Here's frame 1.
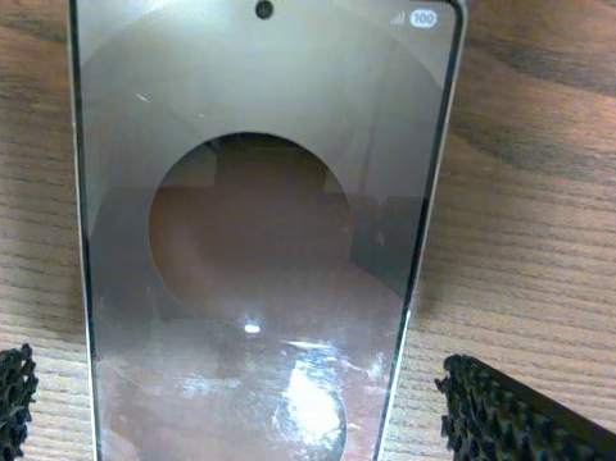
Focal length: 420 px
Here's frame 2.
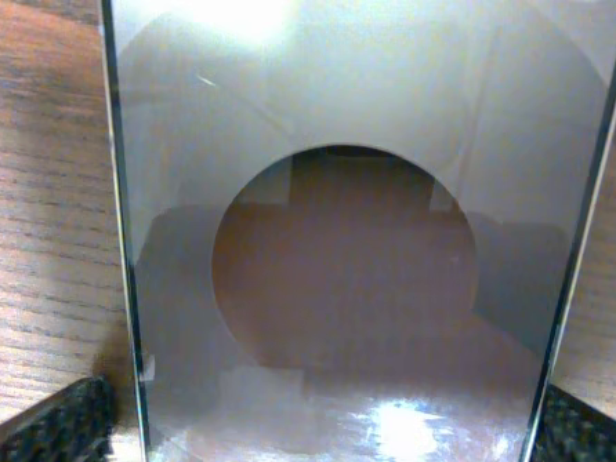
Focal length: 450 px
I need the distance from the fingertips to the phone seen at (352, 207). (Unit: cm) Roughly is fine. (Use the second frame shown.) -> 5
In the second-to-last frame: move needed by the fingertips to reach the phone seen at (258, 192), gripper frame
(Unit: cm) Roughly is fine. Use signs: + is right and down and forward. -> (+0, -4, +2)
